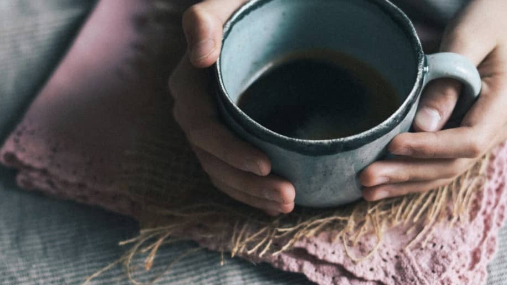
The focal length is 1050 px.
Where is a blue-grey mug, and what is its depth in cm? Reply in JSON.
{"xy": [349, 37], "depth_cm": 50.4}
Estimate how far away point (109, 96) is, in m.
0.565
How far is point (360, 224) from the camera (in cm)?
51.2
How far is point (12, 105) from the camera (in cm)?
58.8
